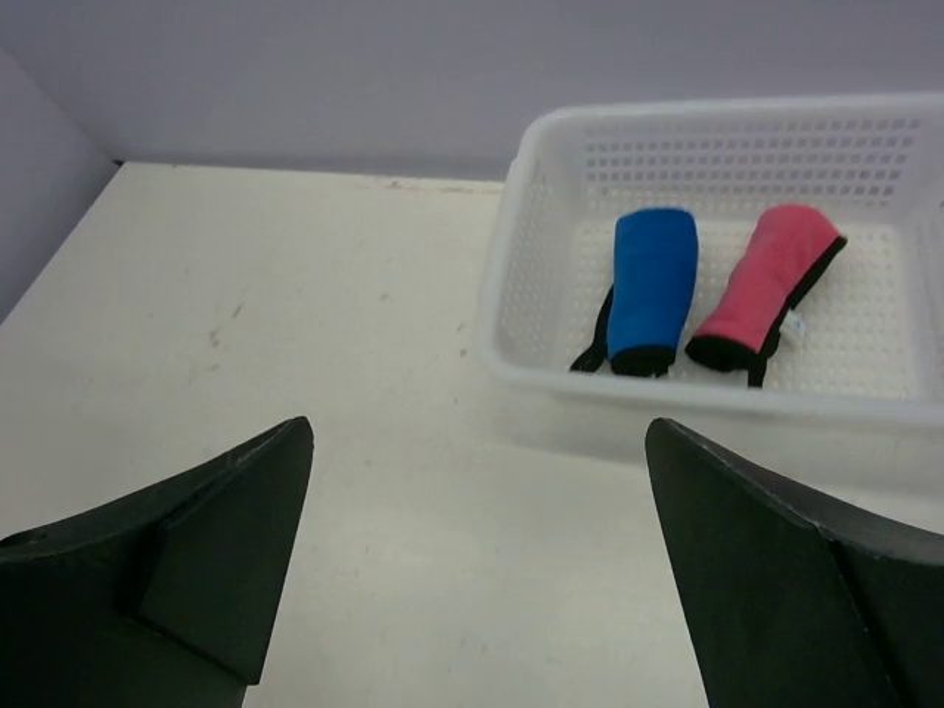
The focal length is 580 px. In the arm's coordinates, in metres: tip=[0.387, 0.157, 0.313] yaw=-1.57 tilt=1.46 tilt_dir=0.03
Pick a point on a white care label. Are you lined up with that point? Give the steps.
White care label: at (794, 328)
Going straight down, the gripper lands at: (576, 625)
Error right in the image ≈ 0.187 m
Error up in the image ≈ 0.203 m
Image right, in the arm's axes = (cos(yaw), sin(yaw)) = (cos(-1.57), sin(-1.57)) = (0.001, -1.000)
Image up, in the arm's axes = (-sin(yaw), cos(yaw)) = (1.000, 0.001)
Move = error right · image right + error up · image up = 0.187 · (0.001, -1.000) + 0.203 · (1.000, 0.001) = (0.203, -0.187) m
Goal = tip + move = (0.387, 0.157) + (0.203, -0.187) = (0.590, -0.030) m
Length of the move = √(0.203² + (-0.187)²) = 0.276 m
Lined up (within 0.02 m)? 0.276 ≥ 0.02, so no
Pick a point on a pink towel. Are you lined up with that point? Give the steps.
Pink towel: at (794, 244)
Going straight down, the gripper lands at: (576, 625)
Error right in the image ≈ 0.192 m
Error up in the image ≈ 0.251 m
Image right, in the arm's axes = (cos(yaw), sin(yaw)) = (cos(-1.57), sin(-1.57)) = (0.001, -1.000)
Image up, in the arm's axes = (-sin(yaw), cos(yaw)) = (1.000, 0.001)
Move = error right · image right + error up · image up = 0.192 · (0.001, -1.000) + 0.251 · (1.000, 0.001) = (0.251, -0.192) m
Goal = tip + move = (0.387, 0.157) + (0.251, -0.192) = (0.638, -0.035) m
Length of the move = √(0.251² + (-0.192)²) = 0.316 m
Lined up (within 0.02 m)? 0.316 ≥ 0.02, so no
